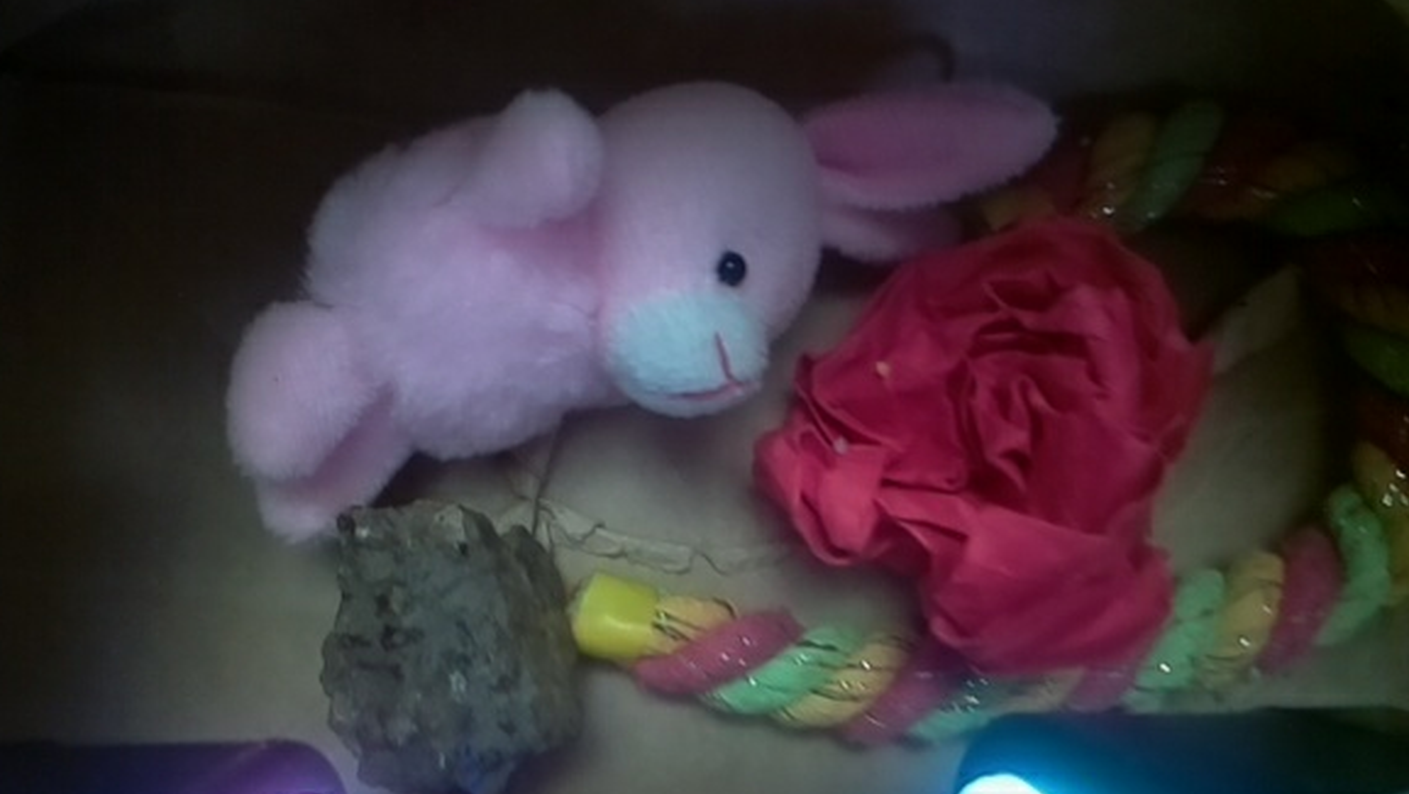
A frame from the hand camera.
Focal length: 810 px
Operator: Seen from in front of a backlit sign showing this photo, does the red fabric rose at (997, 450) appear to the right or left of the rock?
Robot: right
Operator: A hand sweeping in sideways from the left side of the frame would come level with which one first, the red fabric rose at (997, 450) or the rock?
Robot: the rock
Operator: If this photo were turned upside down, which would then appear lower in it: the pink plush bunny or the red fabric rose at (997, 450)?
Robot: the pink plush bunny
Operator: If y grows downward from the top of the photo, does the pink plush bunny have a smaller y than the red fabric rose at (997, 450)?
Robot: yes
